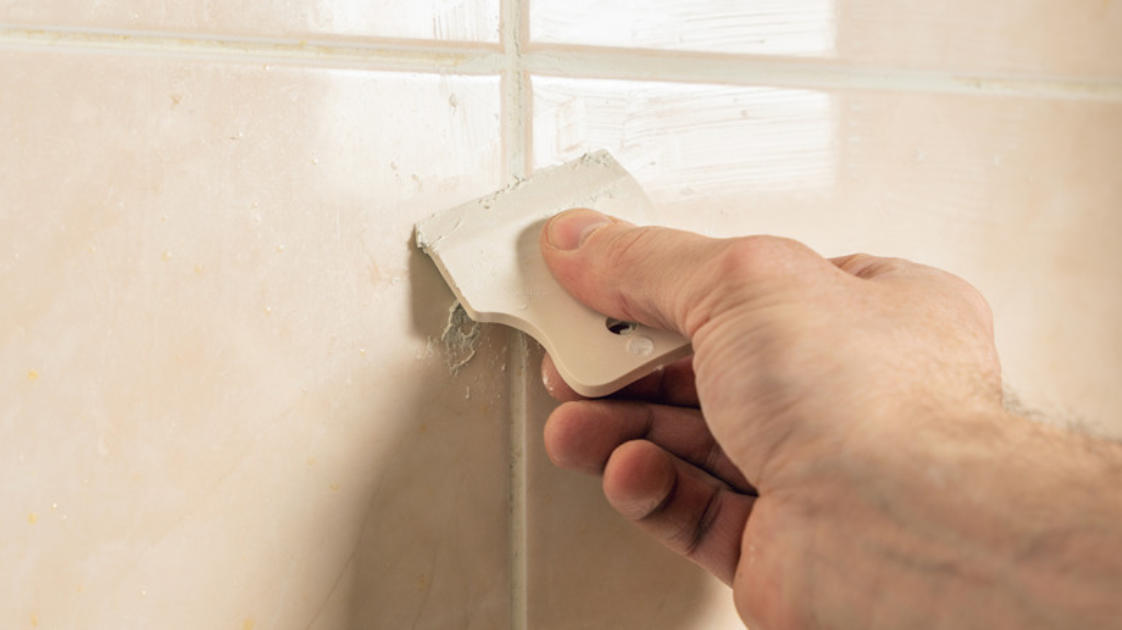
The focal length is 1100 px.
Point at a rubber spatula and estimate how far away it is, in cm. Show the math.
Location: (525, 281)
Edge pixels: (482, 197), (640, 376)
Apparent span = √((640 − 482)² + (376 − 197)²) = 239 px
True span ≈ 6.5 cm
Depth = focal length × true span / apparent span = 1100 × 6.5 / 239 = 29.9 cm
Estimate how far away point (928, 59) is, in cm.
35.3
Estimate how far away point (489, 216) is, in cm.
30.4
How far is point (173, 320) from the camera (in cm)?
28.5
